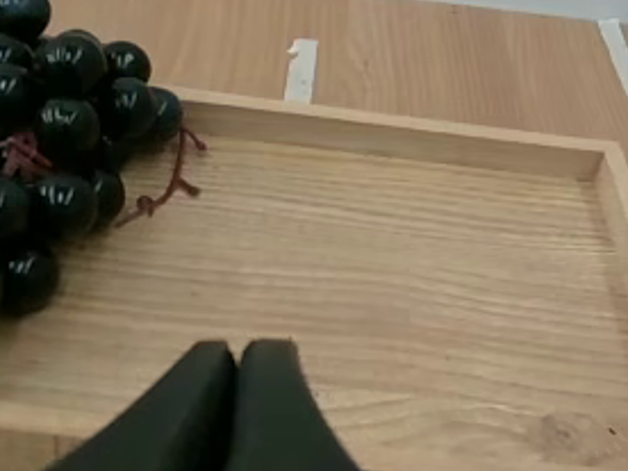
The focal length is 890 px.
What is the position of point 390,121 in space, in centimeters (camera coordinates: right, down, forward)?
(3.0, -4.4, 34.0)

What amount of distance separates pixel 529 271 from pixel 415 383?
67 mm

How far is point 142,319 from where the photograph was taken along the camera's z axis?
0.906ft

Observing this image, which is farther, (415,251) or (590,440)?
(415,251)

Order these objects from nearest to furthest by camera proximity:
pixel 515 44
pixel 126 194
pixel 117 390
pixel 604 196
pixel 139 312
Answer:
pixel 117 390
pixel 139 312
pixel 126 194
pixel 604 196
pixel 515 44

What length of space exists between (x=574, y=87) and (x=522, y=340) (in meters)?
0.178

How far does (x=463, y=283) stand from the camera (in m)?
0.301

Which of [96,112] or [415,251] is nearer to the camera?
[96,112]

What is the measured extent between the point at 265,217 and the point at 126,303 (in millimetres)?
61

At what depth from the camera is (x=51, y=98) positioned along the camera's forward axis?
28.4 centimetres

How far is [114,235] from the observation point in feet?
0.991

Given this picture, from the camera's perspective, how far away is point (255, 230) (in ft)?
1.019

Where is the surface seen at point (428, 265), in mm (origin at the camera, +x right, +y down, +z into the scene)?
(40, 10, 306)

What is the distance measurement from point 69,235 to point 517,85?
23.4cm

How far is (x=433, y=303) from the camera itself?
29.3cm

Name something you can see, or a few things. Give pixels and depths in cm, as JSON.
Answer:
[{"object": "tray", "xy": [362, 290], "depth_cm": 29.4}]

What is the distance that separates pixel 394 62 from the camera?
0.419m

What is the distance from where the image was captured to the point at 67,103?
0.913ft
